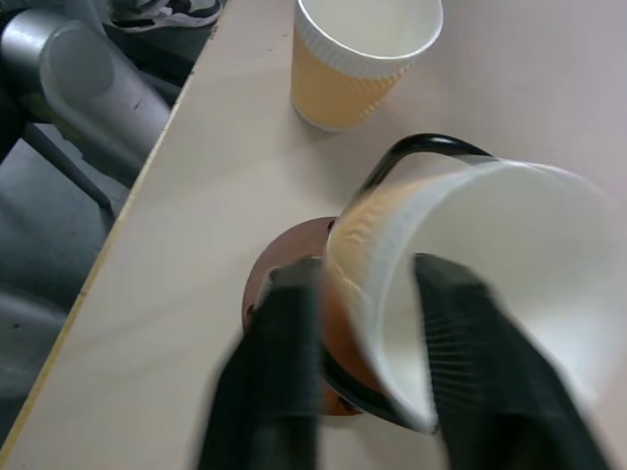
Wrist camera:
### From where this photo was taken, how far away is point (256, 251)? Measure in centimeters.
25.6 cm.

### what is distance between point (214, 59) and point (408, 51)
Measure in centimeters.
12.3 cm.

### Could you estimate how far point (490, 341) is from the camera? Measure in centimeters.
7.0 cm.

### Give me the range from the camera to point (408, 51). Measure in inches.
9.2 in.

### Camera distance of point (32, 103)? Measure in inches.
14.7 in.

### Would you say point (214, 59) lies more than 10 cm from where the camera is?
Yes.

